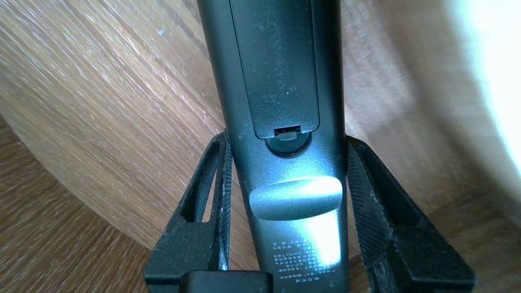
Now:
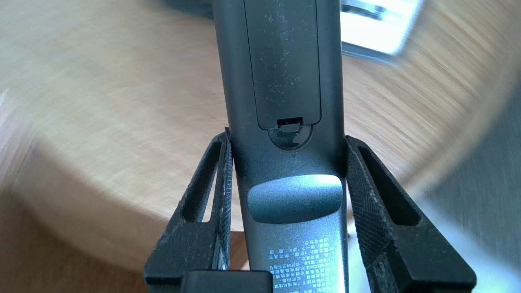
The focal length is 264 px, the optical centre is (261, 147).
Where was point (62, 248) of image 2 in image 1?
[23, 169]
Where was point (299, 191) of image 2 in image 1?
moved
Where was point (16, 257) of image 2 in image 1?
out of view
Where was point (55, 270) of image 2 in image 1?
out of view
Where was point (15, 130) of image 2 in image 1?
out of view
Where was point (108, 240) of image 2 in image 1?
[127, 181]
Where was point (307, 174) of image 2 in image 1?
moved
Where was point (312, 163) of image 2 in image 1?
moved
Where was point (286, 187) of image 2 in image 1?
moved
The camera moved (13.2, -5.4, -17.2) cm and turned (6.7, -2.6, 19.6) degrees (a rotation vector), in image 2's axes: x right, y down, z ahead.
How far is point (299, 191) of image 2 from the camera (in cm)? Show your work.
Match in image 1: it moved, so can't triangulate
Estimated depth ≈ 9.9 cm
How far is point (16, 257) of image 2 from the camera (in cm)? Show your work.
Match in image 1: out of view, so can't triangulate
Estimated depth ≈ 26.2 cm
